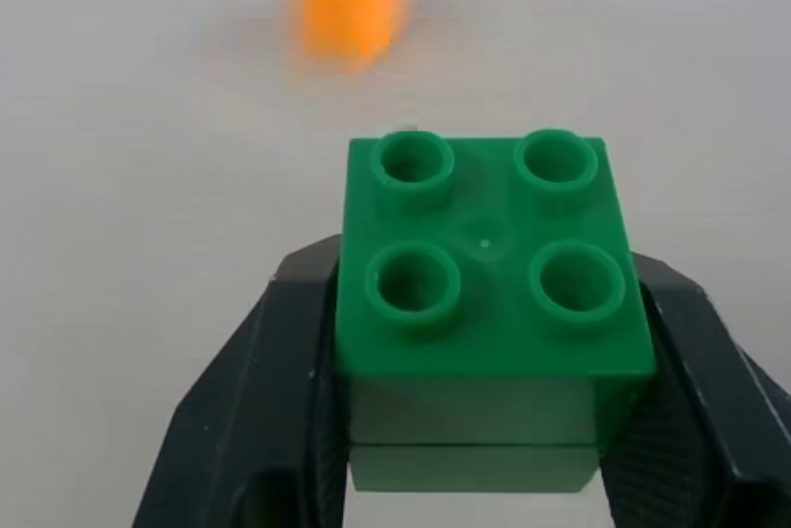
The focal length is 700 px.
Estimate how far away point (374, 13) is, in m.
0.263
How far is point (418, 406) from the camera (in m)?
0.073
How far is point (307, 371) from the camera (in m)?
0.064
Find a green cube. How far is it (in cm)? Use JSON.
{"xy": [491, 318], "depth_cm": 7.1}
